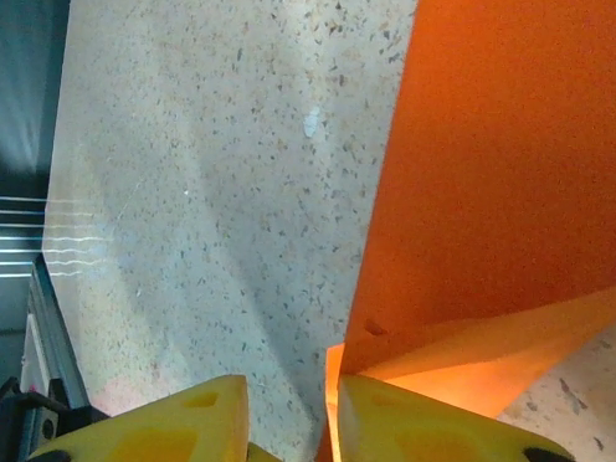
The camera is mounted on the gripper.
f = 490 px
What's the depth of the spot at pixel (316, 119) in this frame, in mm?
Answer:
167
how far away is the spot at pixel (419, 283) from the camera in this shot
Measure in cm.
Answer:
13
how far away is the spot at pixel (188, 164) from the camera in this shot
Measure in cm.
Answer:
25
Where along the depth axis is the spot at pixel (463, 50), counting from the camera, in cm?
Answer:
12
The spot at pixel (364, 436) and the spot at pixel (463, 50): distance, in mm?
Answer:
93
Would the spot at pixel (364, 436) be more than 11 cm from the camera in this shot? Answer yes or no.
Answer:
no
